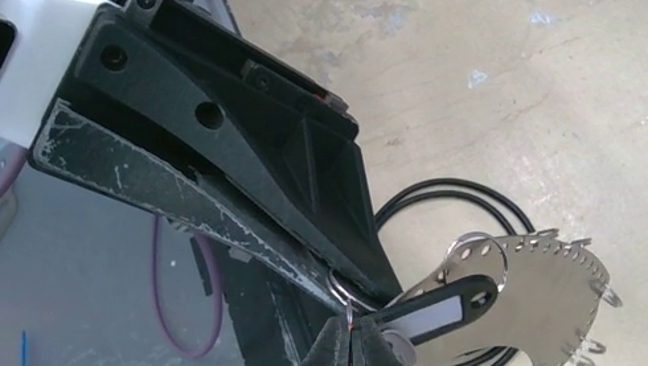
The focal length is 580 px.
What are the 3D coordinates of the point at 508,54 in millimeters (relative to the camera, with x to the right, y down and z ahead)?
(153, -106, 469)

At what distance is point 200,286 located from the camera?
549 millimetres

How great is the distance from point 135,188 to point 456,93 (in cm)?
35.0

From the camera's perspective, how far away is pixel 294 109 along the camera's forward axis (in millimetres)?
211

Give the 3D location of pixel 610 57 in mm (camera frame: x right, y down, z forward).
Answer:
(217, -95, 424)

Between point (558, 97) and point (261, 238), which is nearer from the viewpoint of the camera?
point (261, 238)

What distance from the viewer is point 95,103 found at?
0.19 metres

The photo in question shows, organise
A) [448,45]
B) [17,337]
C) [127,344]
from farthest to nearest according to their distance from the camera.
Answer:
[17,337]
[127,344]
[448,45]

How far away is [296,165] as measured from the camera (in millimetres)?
199

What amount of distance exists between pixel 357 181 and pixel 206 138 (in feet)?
0.18

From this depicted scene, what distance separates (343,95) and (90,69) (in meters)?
0.38

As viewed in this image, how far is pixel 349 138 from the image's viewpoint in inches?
8.84

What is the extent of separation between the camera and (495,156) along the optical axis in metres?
0.45

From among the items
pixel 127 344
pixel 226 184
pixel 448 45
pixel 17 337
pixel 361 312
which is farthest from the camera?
pixel 17 337

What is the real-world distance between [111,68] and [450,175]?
1.080 ft

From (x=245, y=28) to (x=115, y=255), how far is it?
0.28 meters

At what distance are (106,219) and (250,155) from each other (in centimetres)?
52.3

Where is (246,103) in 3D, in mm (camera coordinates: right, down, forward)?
(-27, -27, 203)

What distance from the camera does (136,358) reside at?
56.1 centimetres

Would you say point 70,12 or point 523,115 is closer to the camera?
point 70,12

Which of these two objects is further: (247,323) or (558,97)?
(247,323)

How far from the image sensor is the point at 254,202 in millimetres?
178

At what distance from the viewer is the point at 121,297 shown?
59.9cm
